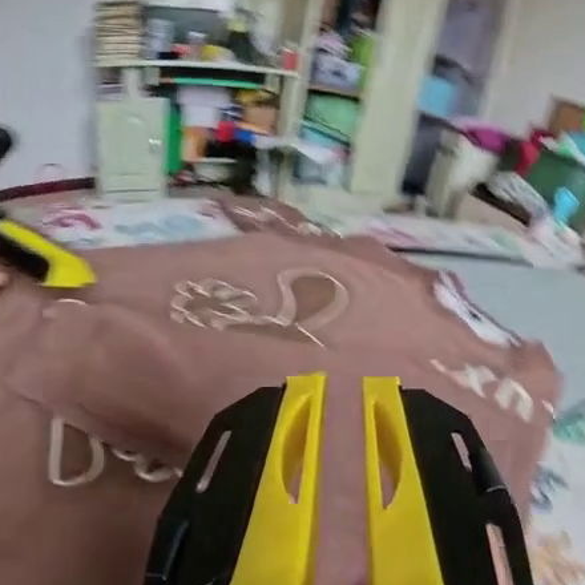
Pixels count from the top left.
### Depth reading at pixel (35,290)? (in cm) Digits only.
72

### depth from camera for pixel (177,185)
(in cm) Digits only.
416

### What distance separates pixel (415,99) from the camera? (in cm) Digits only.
392

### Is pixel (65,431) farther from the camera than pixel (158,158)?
No.

